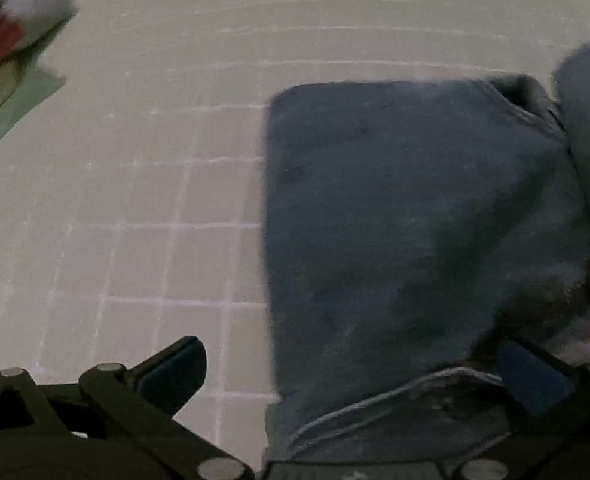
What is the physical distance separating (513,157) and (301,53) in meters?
0.171

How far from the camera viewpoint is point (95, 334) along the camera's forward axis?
0.669ft

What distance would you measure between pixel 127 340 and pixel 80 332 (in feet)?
0.092

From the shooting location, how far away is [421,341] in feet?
0.494

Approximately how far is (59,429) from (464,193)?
158 mm

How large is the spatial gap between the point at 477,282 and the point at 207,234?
133 mm

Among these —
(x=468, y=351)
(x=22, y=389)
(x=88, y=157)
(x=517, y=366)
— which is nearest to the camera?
(x=22, y=389)

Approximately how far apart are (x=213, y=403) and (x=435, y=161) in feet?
0.468

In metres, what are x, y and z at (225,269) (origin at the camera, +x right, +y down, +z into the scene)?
(-0.034, 0.014, 0.215)

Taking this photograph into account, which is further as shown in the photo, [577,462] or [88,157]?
[88,157]

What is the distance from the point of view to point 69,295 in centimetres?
21.4

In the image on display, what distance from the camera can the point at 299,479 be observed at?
58 millimetres

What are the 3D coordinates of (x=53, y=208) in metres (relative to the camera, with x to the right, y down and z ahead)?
(-0.147, -0.017, 0.241)

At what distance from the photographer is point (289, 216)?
18.9 centimetres

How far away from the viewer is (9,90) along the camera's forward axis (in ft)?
0.990

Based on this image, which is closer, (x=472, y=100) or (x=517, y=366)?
(x=517, y=366)

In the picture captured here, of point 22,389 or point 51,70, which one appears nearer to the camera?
point 22,389

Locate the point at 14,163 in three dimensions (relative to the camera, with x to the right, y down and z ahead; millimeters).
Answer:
(-198, -50, 262)

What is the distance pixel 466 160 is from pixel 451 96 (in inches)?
1.69

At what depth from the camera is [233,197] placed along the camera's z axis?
0.235m

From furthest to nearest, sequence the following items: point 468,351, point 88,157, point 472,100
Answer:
point 88,157, point 472,100, point 468,351

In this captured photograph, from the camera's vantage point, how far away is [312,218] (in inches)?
7.22

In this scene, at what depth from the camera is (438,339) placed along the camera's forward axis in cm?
15.1
